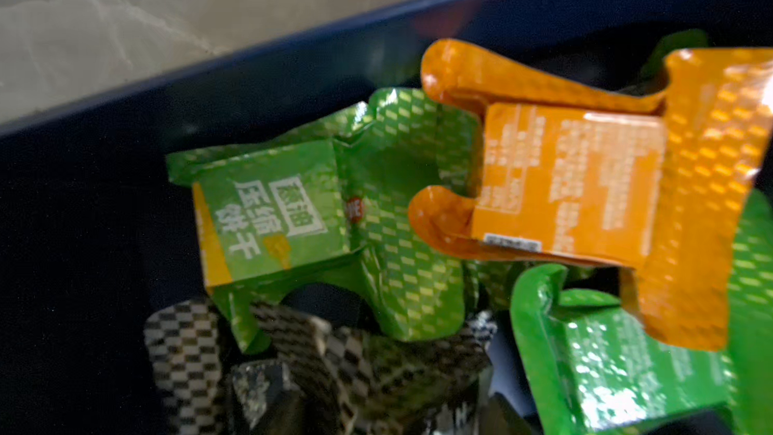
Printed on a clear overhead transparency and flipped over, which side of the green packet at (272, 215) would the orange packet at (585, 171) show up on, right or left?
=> left
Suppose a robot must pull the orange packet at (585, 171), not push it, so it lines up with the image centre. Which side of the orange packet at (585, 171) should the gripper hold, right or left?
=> left
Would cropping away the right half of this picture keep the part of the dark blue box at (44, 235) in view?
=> yes
